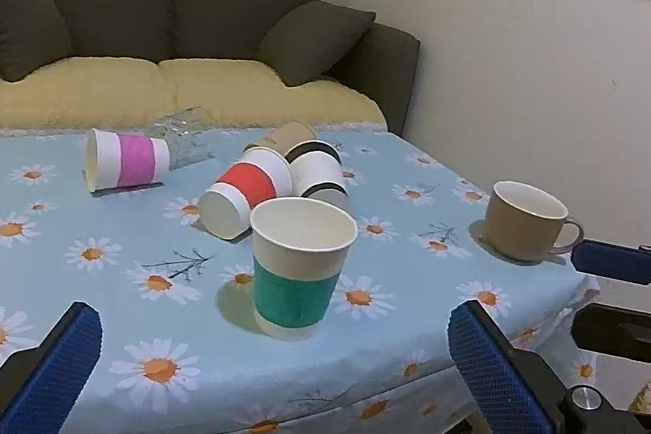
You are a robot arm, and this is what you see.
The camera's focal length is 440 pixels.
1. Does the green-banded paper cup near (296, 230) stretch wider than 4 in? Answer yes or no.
No
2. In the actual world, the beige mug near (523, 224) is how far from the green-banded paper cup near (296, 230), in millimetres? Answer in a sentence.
The estimated distance from the green-banded paper cup near (296, 230) to the beige mug near (523, 224) is 283 mm.
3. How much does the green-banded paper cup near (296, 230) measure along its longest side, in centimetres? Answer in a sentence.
Physically, the green-banded paper cup near (296, 230) is about 10.5 cm in length.
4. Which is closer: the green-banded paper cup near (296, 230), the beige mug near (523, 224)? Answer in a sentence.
For the green-banded paper cup near (296, 230) versus the beige mug near (523, 224), closer to the camera is the green-banded paper cup.
